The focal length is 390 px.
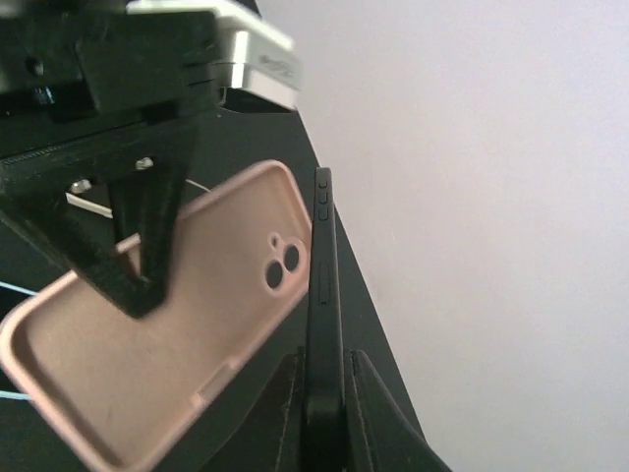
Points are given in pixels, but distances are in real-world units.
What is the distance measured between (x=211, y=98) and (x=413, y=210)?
1.637 feet

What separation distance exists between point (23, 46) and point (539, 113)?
528mm

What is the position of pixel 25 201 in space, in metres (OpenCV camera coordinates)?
(-0.073, -0.009, 0.097)

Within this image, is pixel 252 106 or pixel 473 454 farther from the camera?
pixel 473 454

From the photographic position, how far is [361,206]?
2.086 ft

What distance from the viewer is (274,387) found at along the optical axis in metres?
0.072

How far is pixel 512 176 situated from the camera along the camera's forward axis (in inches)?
19.44

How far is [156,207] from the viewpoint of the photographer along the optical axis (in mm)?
138

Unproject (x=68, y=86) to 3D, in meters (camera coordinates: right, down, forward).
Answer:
(-0.052, -0.032, 0.081)

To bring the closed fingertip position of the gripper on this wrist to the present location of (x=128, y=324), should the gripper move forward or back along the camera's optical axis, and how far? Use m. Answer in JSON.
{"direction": "forward", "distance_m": 0.048}

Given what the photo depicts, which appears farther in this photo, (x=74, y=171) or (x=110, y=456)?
(x=110, y=456)

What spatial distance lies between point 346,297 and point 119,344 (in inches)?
18.93

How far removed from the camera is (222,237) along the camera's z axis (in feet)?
0.585

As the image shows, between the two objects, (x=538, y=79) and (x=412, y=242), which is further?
(x=412, y=242)

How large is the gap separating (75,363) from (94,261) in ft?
0.120

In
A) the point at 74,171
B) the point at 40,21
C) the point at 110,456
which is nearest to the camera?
the point at 40,21

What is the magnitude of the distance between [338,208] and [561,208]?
0.325 metres

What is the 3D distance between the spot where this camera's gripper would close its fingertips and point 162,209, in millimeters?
83

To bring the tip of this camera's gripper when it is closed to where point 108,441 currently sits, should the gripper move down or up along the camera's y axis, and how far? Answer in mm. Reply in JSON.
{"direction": "down", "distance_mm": 39}

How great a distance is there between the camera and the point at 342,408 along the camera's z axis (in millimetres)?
70

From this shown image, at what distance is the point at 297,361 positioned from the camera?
84 mm

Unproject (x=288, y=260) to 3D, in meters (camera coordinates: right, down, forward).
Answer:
(-0.013, 0.013, 0.223)

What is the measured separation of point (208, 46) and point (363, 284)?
1.849ft

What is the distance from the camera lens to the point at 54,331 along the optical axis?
0.408 ft

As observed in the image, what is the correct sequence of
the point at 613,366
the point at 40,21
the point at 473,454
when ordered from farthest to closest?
the point at 473,454, the point at 613,366, the point at 40,21

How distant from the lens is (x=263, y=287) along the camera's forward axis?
0.675 feet

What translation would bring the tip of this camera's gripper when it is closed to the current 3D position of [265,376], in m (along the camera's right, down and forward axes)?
(-0.055, 0.127, 0.349)
